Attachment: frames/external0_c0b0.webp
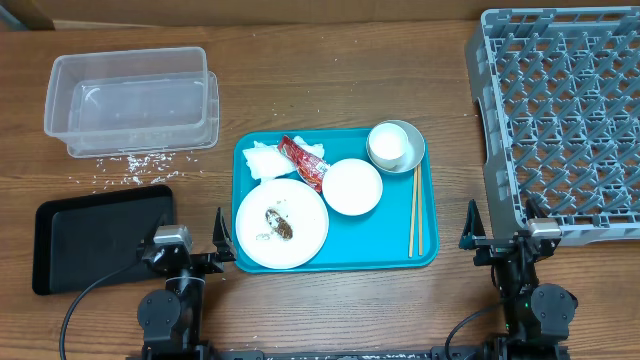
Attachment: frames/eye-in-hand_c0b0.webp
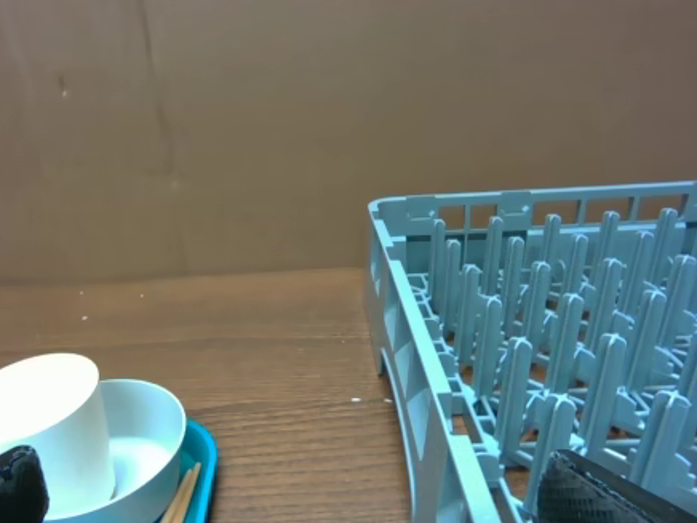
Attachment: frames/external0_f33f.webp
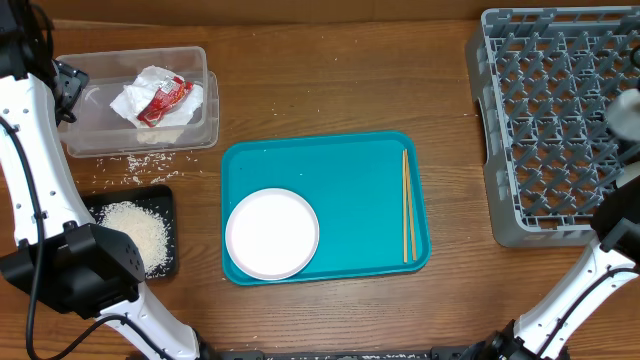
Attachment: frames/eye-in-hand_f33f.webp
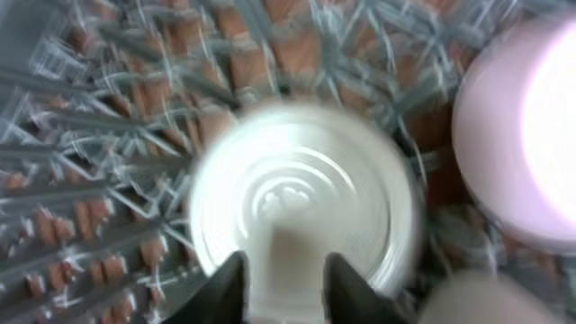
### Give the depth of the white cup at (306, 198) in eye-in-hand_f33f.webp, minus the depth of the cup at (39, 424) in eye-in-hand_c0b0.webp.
-14.5cm.

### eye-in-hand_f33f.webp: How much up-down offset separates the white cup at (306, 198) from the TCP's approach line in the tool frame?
Up by 0.8cm.

